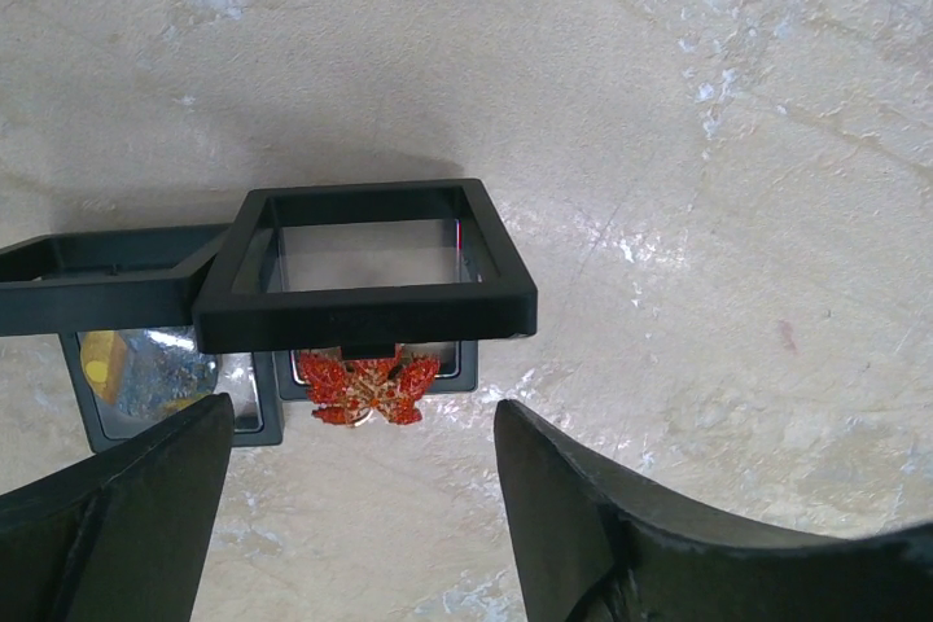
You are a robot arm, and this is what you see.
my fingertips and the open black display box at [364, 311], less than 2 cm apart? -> No
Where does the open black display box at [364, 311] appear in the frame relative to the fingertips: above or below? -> The open black display box at [364, 311] appears above the fingertips in the frame.
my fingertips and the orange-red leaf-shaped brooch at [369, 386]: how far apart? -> Distance is 0.041 m.
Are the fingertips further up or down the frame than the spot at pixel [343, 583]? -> The fingertips are further up in the frame.
